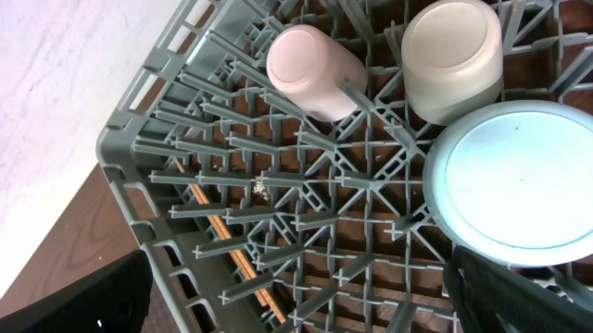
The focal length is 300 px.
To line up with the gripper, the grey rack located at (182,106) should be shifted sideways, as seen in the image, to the right.
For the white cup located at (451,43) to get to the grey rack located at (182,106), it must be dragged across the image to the left.
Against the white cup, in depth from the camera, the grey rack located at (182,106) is farther.
